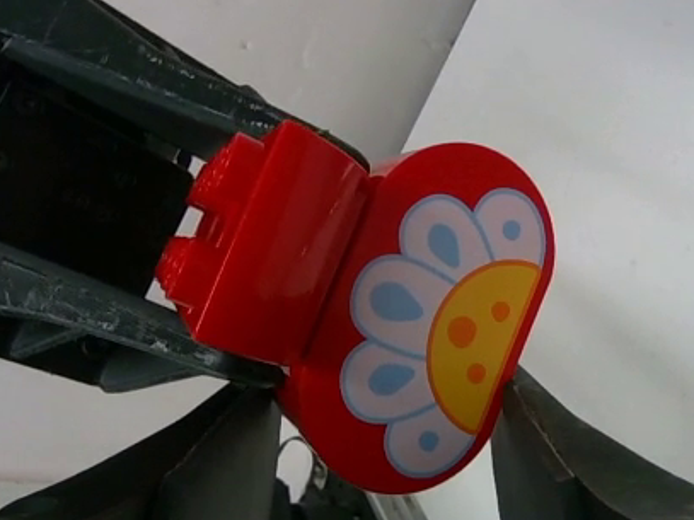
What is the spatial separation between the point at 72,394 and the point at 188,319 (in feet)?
2.430

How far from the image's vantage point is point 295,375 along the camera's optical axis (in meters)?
0.117

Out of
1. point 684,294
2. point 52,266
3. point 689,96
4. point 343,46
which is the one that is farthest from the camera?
point 343,46

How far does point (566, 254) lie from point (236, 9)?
0.403m

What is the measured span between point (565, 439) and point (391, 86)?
2.295 feet

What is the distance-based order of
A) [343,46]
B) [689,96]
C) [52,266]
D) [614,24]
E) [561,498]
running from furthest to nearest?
[343,46]
[614,24]
[689,96]
[52,266]
[561,498]

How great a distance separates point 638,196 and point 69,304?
0.382 metres

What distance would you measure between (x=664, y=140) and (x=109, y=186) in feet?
1.166

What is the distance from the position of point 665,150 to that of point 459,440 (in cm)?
35.2

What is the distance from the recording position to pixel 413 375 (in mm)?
121

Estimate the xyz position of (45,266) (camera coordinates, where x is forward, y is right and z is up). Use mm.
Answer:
(124, -53, -1)

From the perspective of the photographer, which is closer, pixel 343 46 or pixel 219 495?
pixel 219 495

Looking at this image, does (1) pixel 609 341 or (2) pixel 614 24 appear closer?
(1) pixel 609 341

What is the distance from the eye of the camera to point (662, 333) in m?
0.378

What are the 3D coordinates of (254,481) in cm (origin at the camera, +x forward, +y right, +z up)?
(11.4, -1.5, -3.8)

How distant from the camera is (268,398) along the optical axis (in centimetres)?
12.5

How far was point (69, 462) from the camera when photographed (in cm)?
81.2

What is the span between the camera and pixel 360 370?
0.118 m

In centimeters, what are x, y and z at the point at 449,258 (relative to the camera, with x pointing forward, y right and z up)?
(12.3, 1.9, 0.0)

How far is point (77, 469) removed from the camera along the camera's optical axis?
2.692 ft

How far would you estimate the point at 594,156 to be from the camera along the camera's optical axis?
46.1 centimetres

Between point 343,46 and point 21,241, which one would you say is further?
point 343,46

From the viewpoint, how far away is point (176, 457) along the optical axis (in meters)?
0.092
